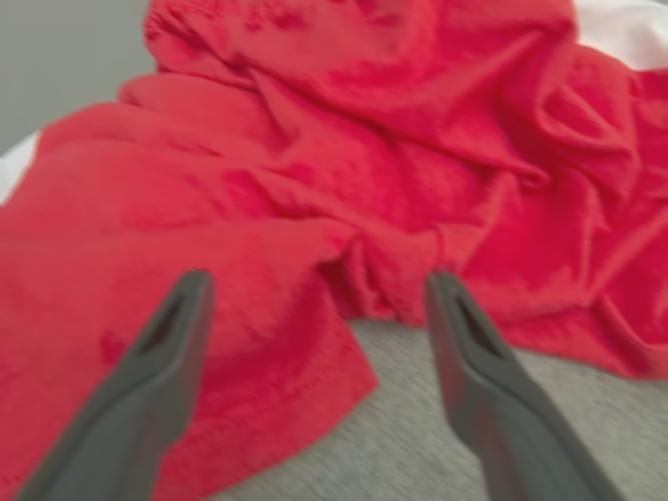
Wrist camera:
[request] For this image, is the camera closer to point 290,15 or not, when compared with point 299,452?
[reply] nope
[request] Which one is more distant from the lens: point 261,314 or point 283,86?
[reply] point 283,86
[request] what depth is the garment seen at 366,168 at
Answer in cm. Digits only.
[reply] 13.6
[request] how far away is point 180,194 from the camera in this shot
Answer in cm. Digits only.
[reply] 13.0
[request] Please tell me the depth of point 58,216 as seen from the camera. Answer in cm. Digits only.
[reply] 12.4
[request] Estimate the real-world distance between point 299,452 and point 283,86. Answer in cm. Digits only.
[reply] 9.4
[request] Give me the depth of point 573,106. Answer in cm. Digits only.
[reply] 13.6
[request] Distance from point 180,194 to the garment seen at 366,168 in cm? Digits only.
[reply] 4.8
